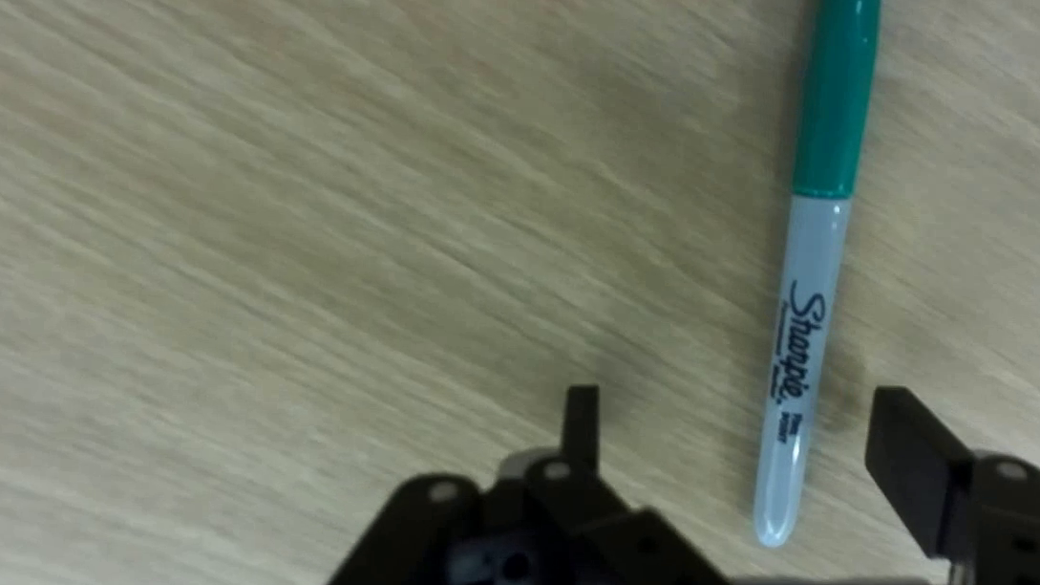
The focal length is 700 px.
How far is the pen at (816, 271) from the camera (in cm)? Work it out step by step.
Actual size ≈ 1.1 cm
Opposite edges: (784, 266), (836, 275)
Size in pixels = √((836 - 784)² + (275 - 266)²) = 53 px
Distance from the camera = focal length · actual size / size in pixels = 700 · 1.1 / 53 = 14.5 cm
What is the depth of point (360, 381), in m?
0.17
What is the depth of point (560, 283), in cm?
16.0
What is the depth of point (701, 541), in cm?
18.4
